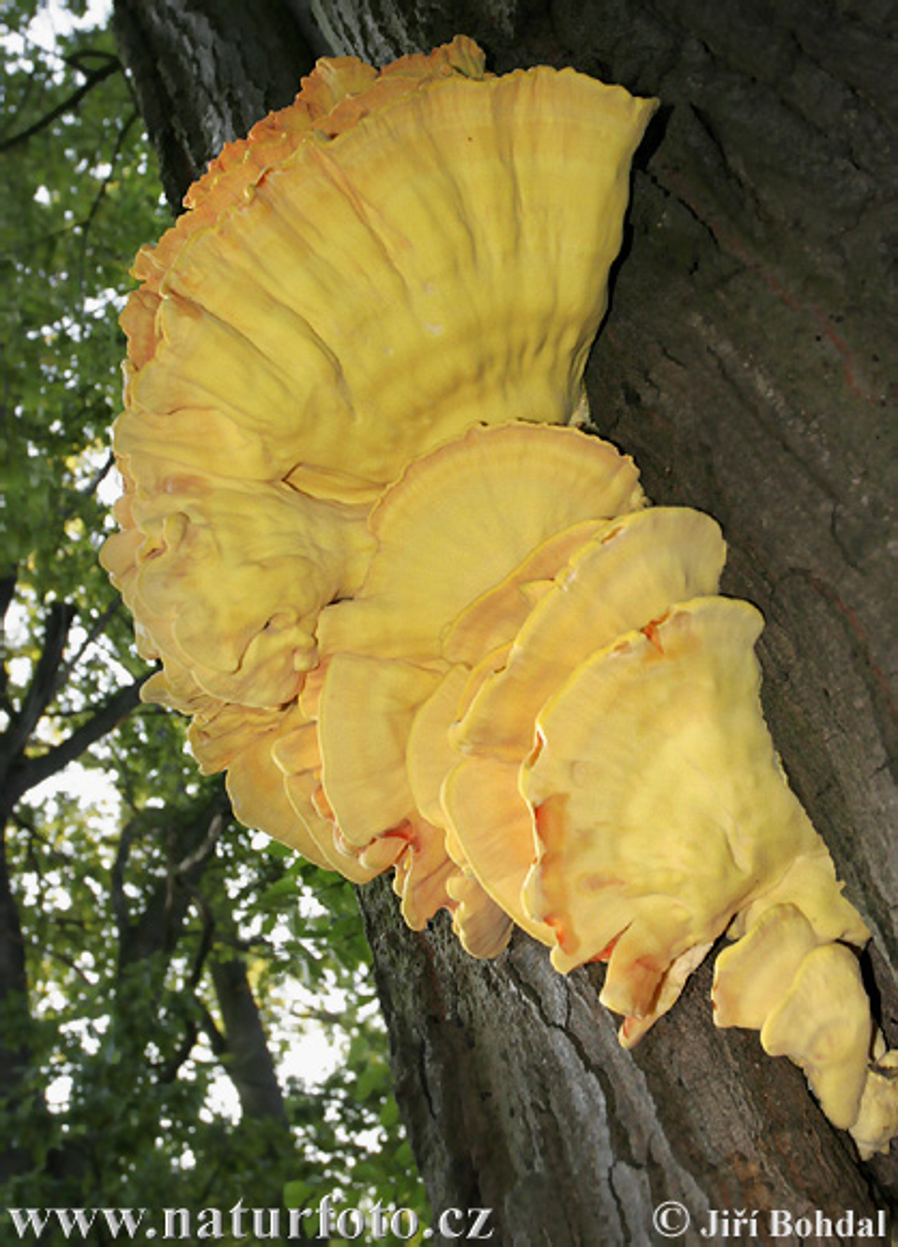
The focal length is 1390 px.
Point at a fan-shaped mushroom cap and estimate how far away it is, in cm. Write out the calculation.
Position in the image: (383, 274)
Edges: (121, 441), (654, 106)
Apparent size = √((654 − 121)² + (441 − 106)²) = 630 px
Actual size ≈ 28.0 cm
Depth = focal length × actual size ÷ apparent size = 1390 × 28.0 ÷ 630 = 61.8 cm
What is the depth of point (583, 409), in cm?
73.0
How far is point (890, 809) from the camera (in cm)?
58.5
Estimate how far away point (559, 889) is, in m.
0.587
